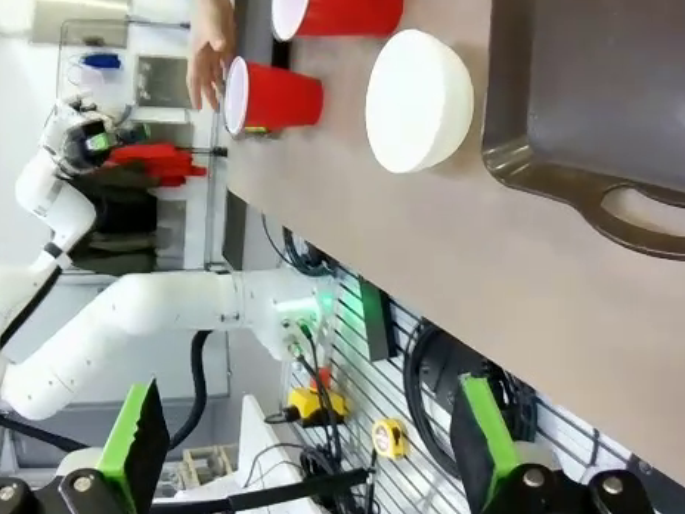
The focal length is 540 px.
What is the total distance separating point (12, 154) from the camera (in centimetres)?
327.3

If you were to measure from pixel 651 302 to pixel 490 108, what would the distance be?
165 mm

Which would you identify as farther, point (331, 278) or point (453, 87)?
point (331, 278)

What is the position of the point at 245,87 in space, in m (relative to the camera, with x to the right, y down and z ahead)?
(-0.112, -0.199, 0.600)

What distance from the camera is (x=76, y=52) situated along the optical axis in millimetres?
3250

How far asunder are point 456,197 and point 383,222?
12.3cm

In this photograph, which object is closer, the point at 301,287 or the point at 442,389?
the point at 442,389

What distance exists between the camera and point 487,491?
0.325 ft

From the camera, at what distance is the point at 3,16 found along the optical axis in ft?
9.601

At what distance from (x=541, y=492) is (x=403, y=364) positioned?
2.130 ft

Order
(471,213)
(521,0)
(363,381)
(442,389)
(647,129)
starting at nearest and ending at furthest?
(647,129), (521,0), (471,213), (442,389), (363,381)

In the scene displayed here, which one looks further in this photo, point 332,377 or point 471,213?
point 332,377

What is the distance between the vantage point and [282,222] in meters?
0.799

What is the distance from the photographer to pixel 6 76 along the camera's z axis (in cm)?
307.6

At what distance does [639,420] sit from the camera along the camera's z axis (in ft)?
0.888

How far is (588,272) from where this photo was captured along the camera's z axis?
0.309 metres

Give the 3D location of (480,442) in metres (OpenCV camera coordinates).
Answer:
(0.030, 0.040, 0.110)

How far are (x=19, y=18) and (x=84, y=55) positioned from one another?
567 mm

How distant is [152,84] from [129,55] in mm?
283

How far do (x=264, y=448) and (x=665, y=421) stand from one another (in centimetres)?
95.0

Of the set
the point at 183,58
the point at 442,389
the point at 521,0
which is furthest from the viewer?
the point at 183,58

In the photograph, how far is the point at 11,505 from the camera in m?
0.081

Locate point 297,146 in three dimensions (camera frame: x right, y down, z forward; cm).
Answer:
(-6.2, -15.4, 73.7)
